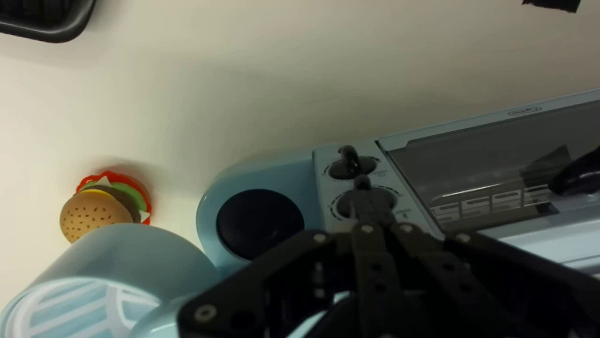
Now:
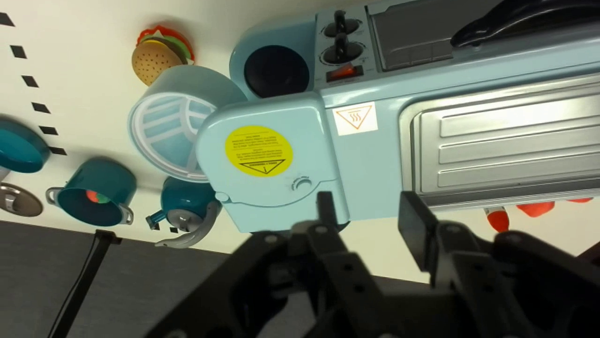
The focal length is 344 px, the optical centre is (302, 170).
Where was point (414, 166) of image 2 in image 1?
out of view
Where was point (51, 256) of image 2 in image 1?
out of view
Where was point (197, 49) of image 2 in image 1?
[156, 198]
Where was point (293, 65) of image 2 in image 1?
[283, 214]
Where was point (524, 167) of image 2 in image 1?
out of view
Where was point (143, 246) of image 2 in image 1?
out of view
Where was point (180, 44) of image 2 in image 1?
[132, 193]
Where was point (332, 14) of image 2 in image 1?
[335, 150]
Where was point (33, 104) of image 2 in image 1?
out of view
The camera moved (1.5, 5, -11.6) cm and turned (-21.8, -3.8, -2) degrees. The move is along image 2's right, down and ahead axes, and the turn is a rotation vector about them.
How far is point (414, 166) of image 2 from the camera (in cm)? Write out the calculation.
Same point in image 1: out of view, so can't triangulate
Depth: about 33.3 cm
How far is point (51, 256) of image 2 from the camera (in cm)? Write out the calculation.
Same point in image 1: out of view, so can't triangulate
Depth: about 131.4 cm
